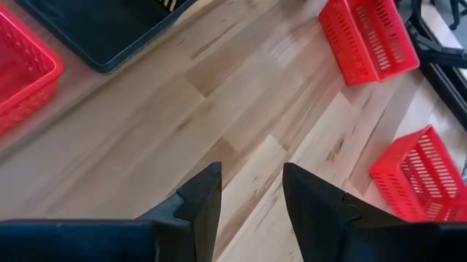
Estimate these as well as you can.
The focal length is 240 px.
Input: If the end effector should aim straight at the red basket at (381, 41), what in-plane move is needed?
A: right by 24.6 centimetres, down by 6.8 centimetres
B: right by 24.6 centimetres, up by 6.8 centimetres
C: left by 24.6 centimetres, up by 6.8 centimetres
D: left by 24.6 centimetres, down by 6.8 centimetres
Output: B: right by 24.6 centimetres, up by 6.8 centimetres
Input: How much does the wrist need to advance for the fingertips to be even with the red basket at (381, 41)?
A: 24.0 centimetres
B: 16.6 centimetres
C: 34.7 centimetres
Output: C: 34.7 centimetres
